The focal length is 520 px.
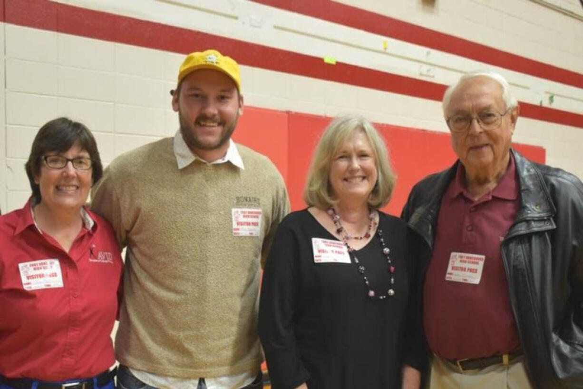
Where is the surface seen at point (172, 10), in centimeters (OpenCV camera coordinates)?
(-72, -111, 313)

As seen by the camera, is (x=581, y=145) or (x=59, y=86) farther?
(x=581, y=145)

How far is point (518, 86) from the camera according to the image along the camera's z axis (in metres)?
5.33

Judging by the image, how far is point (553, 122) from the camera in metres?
5.70

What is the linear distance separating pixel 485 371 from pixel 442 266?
377 millimetres

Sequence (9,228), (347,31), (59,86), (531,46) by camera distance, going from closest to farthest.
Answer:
(9,228) → (59,86) → (347,31) → (531,46)

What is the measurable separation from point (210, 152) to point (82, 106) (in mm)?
1347

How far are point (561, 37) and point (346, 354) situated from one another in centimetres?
545

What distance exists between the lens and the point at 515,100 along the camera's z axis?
6.10 feet

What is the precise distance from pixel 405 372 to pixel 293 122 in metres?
2.09

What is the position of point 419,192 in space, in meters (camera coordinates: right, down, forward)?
(0.52, -0.01, 2.11)

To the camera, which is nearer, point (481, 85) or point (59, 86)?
point (481, 85)

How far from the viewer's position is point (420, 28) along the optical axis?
453cm

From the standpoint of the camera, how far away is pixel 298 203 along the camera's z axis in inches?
146

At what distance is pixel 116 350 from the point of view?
1865mm

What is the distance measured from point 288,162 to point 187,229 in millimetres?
1825

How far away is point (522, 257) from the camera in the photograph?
169 cm

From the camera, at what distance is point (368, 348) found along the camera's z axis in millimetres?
1712

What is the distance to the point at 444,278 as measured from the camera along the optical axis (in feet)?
5.97

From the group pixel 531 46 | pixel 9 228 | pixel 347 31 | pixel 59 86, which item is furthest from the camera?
pixel 531 46

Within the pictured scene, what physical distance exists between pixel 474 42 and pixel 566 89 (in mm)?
1640

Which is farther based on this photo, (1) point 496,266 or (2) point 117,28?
(2) point 117,28

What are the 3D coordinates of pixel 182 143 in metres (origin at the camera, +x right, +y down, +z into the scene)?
(-0.40, -0.19, 1.89)
